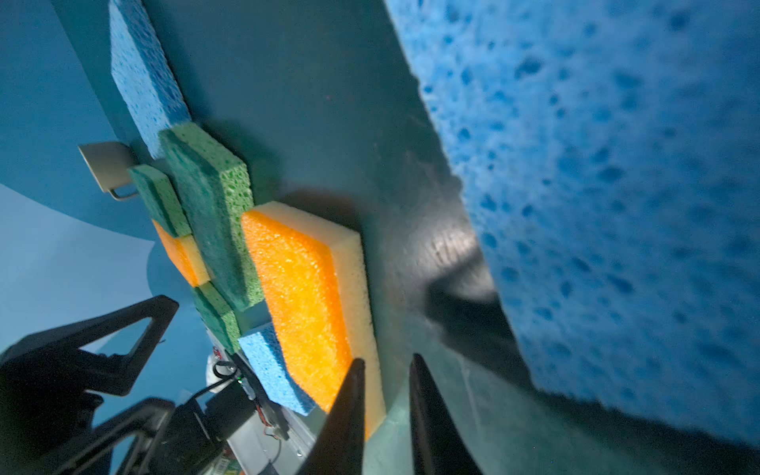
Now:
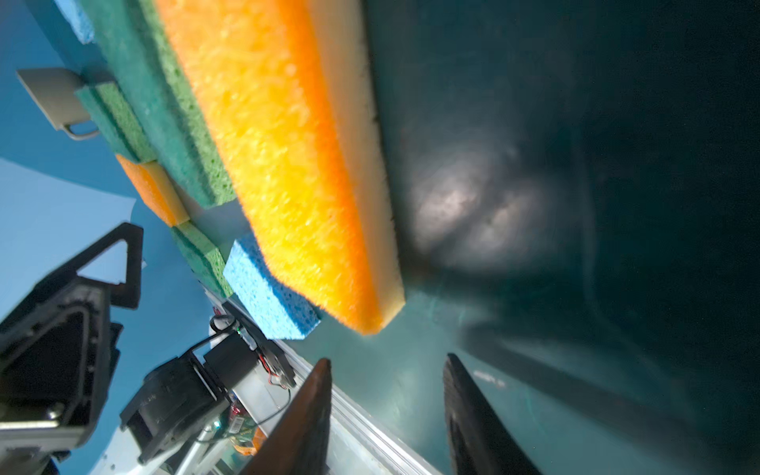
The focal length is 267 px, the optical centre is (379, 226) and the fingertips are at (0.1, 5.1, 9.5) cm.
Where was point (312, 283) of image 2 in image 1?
[318, 390]
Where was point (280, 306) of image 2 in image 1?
[289, 387]
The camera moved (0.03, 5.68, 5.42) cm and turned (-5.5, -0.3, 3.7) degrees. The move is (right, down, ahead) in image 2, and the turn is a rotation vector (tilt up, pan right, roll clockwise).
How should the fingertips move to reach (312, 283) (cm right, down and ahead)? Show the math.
Match in image 1: (318, 390)
Lens distortion: small, but non-square pixels can throw off triangulation
Depth ≈ 9.5 cm
Right of the camera = (x − centre x) × depth / focal length = (312 − 379) × 9.5 / 267 = -2.4 cm
Down from the camera = (y − centre y) × depth / focal length = (283 − 226) × 9.5 / 267 = 2.0 cm
From the fingertips = (right, down, depth) − fingertips = (-2.4, 2.0, 9.5) − (0.1, 5.1, 9.5) = (-2.5, -3.1, 0.0) cm
Would closing now pinch that exact spot? no
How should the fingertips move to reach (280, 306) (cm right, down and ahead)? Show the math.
Match in image 1: (289, 387)
Lens distortion: small, but non-square pixels can throw off triangulation
Depth ≈ 17.8 cm
Right of the camera ≈ -6.6 cm
Down from the camera ≈ 5.0 cm
From the fingertips = (right, down, depth) − fingertips = (-6.6, 5.0, 17.8) − (0.1, 5.1, 9.5) = (-6.7, -0.1, 8.3) cm
Would closing now pinch that exact spot? no
